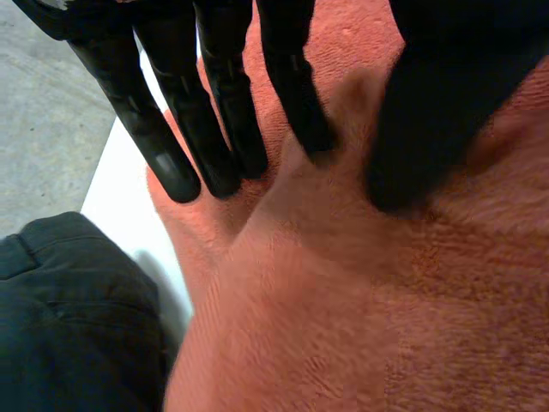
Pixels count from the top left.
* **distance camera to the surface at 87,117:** 19 inches
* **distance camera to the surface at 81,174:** 19 inches
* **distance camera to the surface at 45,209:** 18 inches
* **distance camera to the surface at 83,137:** 19 inches
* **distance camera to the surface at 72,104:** 18 inches
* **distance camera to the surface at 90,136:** 19 inches
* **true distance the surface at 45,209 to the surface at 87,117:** 6 inches
